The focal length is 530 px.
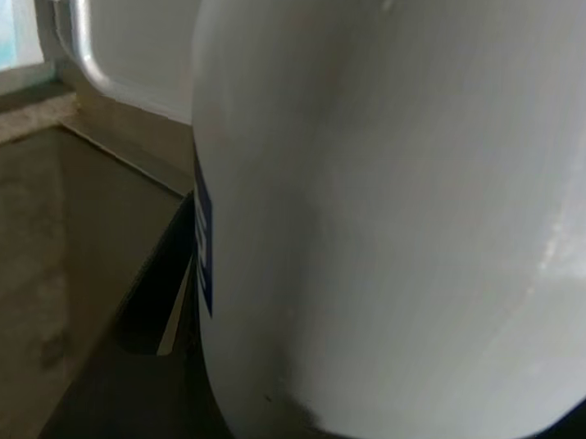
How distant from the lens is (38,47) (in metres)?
0.32

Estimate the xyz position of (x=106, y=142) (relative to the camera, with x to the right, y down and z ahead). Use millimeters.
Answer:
(-274, -113, 763)

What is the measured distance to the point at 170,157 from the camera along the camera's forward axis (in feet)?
2.46

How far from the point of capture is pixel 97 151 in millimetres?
756

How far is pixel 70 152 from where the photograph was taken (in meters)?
0.77

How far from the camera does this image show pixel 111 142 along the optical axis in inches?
30.12

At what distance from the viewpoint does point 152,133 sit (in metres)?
0.74

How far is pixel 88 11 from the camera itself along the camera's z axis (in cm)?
28.6

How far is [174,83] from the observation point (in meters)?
0.29

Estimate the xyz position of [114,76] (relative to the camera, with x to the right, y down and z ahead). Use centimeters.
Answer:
(-10.5, -8.4, 30.4)

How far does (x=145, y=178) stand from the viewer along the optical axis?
74.1 centimetres
